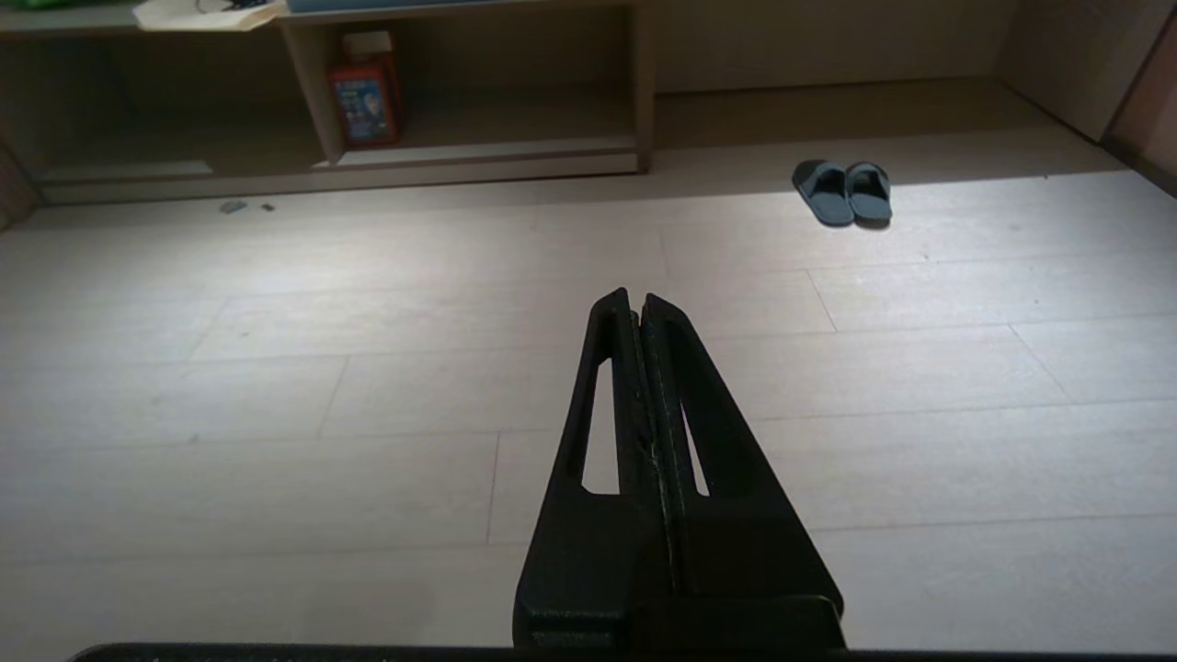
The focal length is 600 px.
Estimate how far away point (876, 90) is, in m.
1.87
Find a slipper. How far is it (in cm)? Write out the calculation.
Location: (819, 176)
Edges: (802, 197), (846, 189)
Span in pixels = sqrt((846 - 802)**2 + (197 - 189)**2) = 45 px
Real span ~ 10.4 cm
Distance from the camera = focal length * real span / span in pixels = 600 * 10.4 / 45 = 138.7 cm
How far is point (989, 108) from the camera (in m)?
1.74
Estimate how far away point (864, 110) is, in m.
1.76
